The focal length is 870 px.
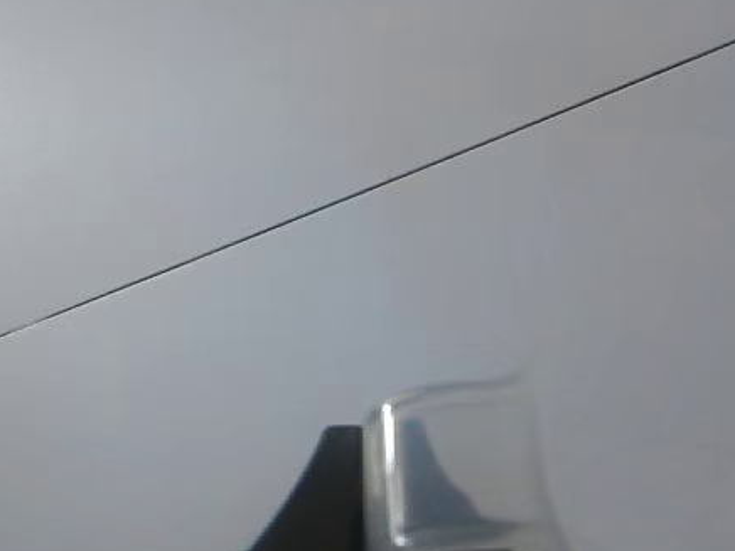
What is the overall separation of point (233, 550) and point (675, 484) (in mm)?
225

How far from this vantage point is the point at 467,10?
50.7 cm

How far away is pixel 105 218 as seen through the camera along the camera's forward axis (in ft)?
1.64

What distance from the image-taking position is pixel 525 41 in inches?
19.60

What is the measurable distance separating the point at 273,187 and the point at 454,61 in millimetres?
126

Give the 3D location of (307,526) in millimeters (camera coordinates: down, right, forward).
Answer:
(26, -6, 91)

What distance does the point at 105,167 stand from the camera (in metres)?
0.51

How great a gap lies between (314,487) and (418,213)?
37.9 cm

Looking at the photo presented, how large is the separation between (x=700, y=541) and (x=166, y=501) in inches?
10.64

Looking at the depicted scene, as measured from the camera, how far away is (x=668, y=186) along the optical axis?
468 millimetres

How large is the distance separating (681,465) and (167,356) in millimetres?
274

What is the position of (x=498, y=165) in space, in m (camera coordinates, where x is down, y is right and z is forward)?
(-0.060, 0.072, 0.479)

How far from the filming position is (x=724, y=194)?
464 mm

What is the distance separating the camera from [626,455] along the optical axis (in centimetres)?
44.2

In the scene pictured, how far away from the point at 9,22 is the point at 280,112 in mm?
183

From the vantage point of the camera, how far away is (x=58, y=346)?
1.575 ft

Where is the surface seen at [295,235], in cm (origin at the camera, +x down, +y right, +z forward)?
(-2.2, -3.9, 47.9)

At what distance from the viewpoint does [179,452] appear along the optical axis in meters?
0.45
